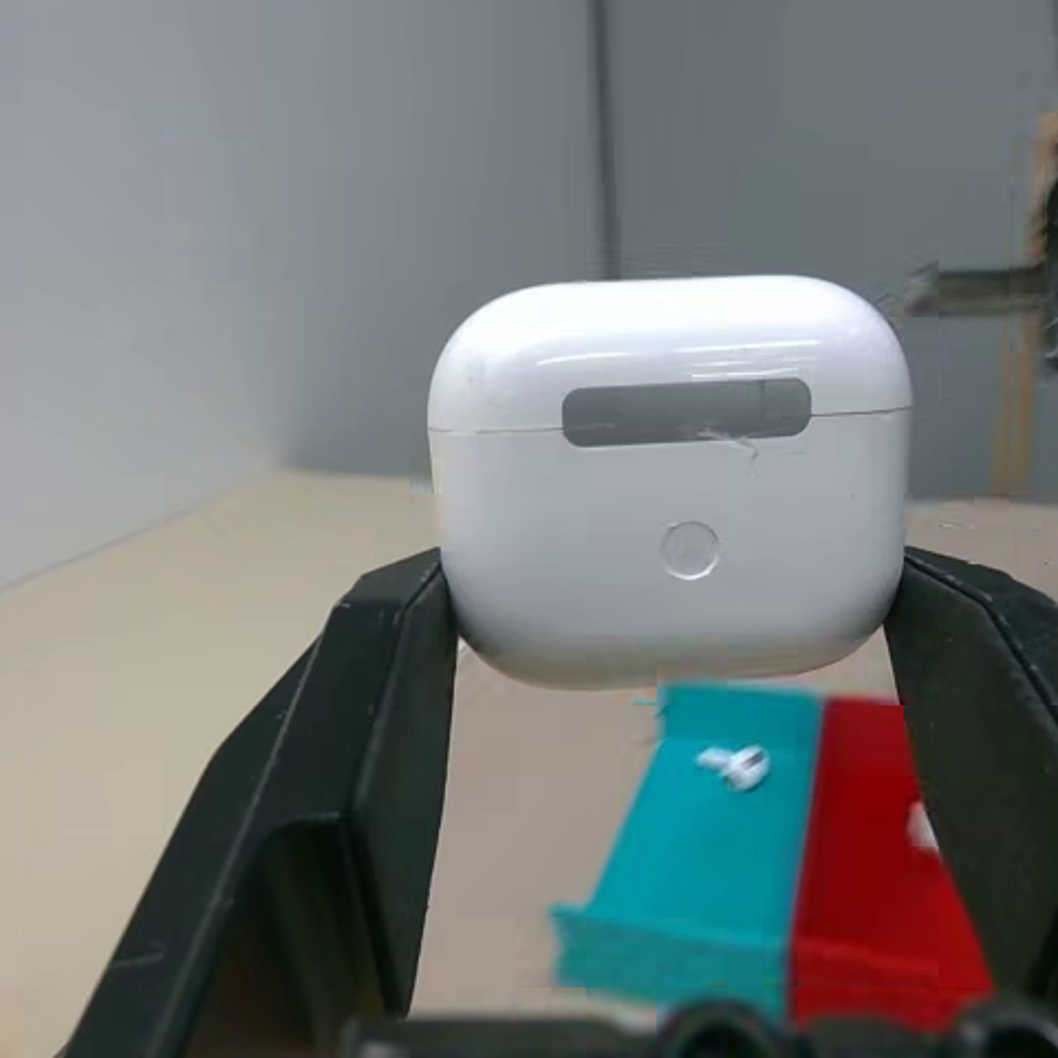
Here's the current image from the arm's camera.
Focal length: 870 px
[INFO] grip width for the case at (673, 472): 4.9 centimetres
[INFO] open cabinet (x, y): Not visible
